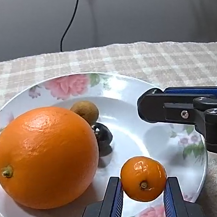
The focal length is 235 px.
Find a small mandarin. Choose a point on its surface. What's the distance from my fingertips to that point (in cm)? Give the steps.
Where the fingertips would meet: at (142, 184), depth: about 13.1 cm
Small mandarin: at (143, 179), depth: about 11.1 cm
Ahead = object depth - fingertip depth = 11.1 - 13.1 = -2.0 cm
Right of the fingertips: about 0.1 cm
Down from the fingertips: about -0.8 cm
Total distance = sqrt(ahead^2 + right^2 + down^2) = sqrt((-2.0)^2 + 0.1^2 + (-0.8)^2) = 2.2 cm
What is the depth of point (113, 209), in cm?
9.4
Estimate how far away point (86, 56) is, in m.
0.326
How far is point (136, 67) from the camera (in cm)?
32.0
